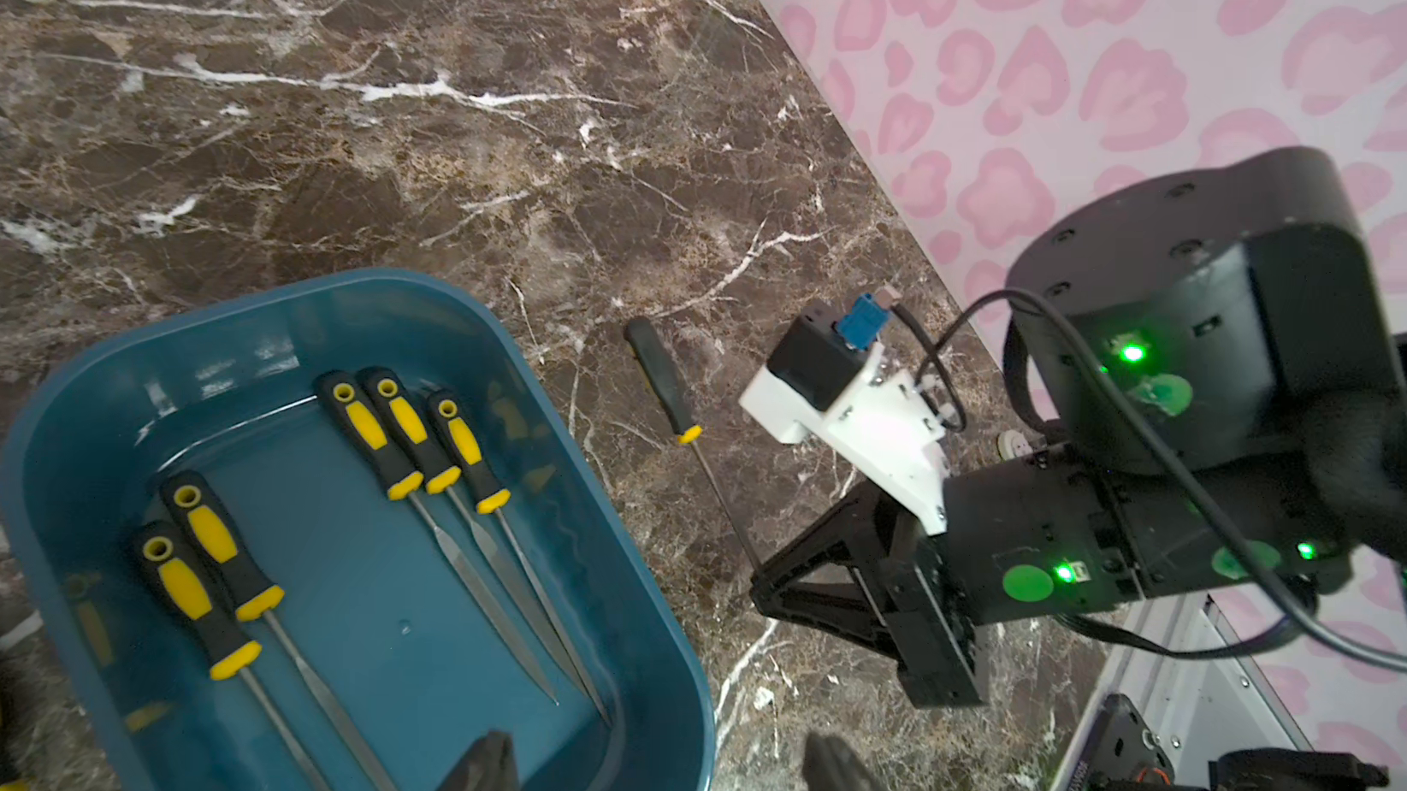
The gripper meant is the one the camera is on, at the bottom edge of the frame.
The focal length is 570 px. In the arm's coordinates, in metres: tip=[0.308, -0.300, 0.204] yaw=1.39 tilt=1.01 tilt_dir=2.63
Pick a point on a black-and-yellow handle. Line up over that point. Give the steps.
Black-and-yellow handle: pixel (178, 580)
Where the gripper would land: (453, 754)
Offset right in the picture ≈ -0.109 m
Offset up in the picture ≈ 0.055 m
Picture right, in the arm's axes = (cos(yaw), sin(yaw)) = (cos(1.39), sin(1.39)) = (0.180, 0.984)
Picture up, in the arm's axes = (-sin(yaw), cos(yaw)) = (-0.984, 0.180)
Move = offset right · picture right + offset up · picture up = -0.109 · (0.180, 0.984) + 0.055 · (-0.984, 0.180) = (-0.074, -0.097) m
New position = tip + move = (0.308, -0.300) + (-0.074, -0.097) = (0.234, -0.397) m
Distance to move = √((-0.074)² + (-0.097)²) = 0.122 m
Already lined up (within 0.02 m)? 0.122 ≥ 0.02, so no
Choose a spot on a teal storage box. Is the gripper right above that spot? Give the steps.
Teal storage box: pixel (195, 391)
Where the gripper would land: (453, 754)
Offset right in the picture ≈ -0.121 m
Offset up in the picture ≈ 0.121 m
Picture right, in the arm's axes = (cos(yaw), sin(yaw)) = (cos(1.39), sin(1.39)) = (0.180, 0.984)
Picture up, in the arm's axes = (-sin(yaw), cos(yaw)) = (-0.984, 0.180)
Move = offset right · picture right + offset up · picture up = -0.121 · (0.180, 0.984) + 0.121 · (-0.984, 0.180) = (-0.141, -0.097) m
New position = tip + move = (0.308, -0.300) + (-0.141, -0.097) = (0.167, -0.397) m
Distance to move = √((-0.141)² + (-0.097)²) = 0.171 m
Lined up (within 0.02 m)? 0.171 ≥ 0.02, so no
